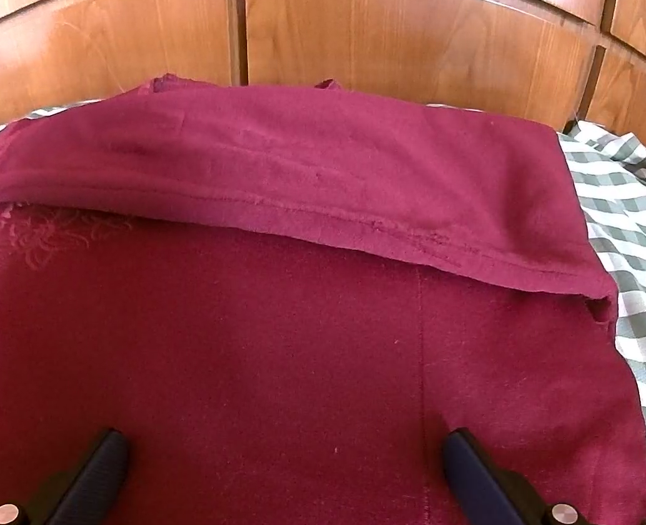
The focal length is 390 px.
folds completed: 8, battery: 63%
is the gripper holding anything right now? it doesn't look like it's gripping anything, though its fingers are over or against the cloth.
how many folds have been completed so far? 8 folds
Is the spot at pixel (82, 285) further away from the camera than the spot at pixel (588, 442)? Yes or no? yes
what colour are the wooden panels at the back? they're an orangey brown.
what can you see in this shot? there's a folded piece of fabric, a checked cloth under it, wooden panels behind and two gripper fingers.
